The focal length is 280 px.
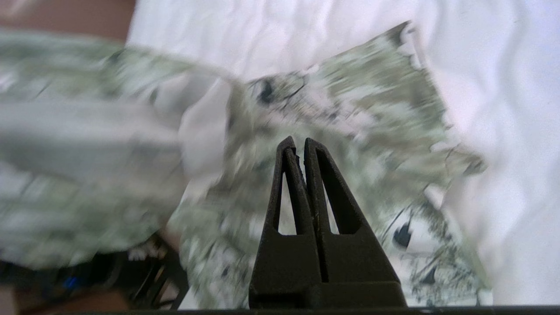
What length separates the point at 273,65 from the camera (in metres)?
0.40

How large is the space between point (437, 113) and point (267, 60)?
0.24 metres

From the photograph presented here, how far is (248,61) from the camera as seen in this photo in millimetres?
428

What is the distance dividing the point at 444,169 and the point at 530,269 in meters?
0.09

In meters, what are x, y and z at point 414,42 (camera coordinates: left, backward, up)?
(-0.131, -0.269, 0.112)

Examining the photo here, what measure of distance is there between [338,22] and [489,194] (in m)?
0.24

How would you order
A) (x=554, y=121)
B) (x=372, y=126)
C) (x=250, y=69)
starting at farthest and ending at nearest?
(x=250, y=69) > (x=372, y=126) > (x=554, y=121)

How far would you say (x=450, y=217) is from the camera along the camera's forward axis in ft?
0.76

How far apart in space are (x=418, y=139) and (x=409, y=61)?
77 mm

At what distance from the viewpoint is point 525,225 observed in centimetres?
21.1

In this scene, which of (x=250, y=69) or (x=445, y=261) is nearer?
(x=445, y=261)

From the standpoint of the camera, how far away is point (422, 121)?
270 mm

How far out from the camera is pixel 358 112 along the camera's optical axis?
296mm

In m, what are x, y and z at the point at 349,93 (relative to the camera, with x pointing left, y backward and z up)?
(-0.074, -0.298, 0.069)

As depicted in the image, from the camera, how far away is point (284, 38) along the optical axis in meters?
0.39

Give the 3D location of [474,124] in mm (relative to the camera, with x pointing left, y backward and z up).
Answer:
(-172, -244, 29)

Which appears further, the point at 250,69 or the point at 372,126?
the point at 250,69

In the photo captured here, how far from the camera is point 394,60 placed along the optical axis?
0.918 feet

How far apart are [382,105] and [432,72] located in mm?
55

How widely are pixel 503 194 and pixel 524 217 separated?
21 mm

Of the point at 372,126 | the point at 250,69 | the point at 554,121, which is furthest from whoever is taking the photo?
the point at 250,69

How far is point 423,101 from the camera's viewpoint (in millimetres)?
270
